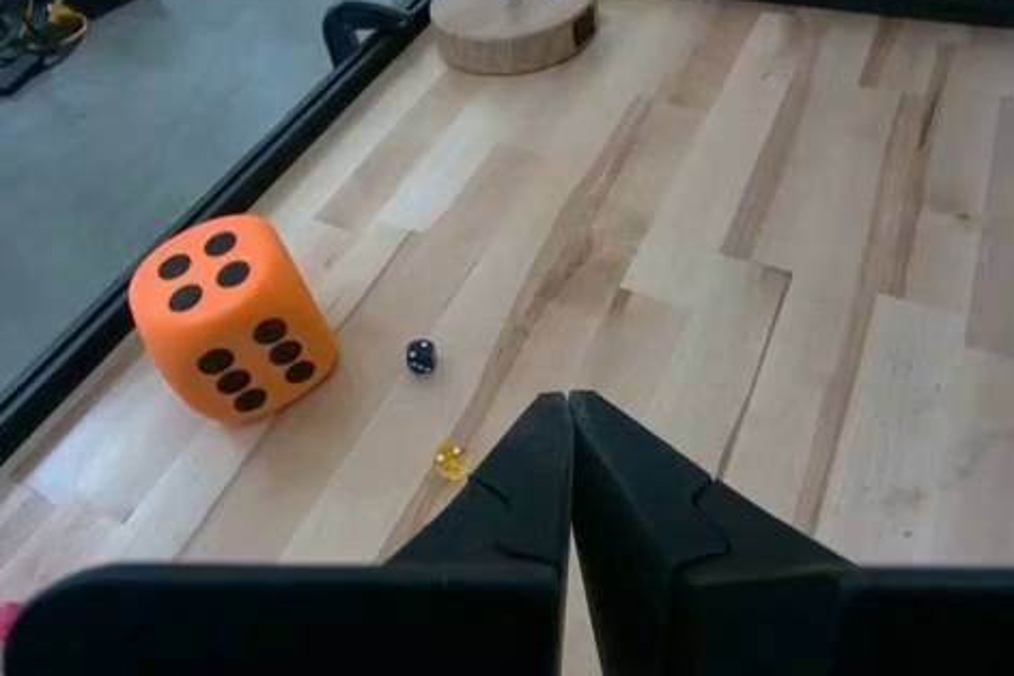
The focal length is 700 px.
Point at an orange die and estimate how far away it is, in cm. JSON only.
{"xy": [233, 330], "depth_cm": 33.2}
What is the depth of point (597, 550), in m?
0.086
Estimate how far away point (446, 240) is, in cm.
45.0
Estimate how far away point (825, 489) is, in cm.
31.3
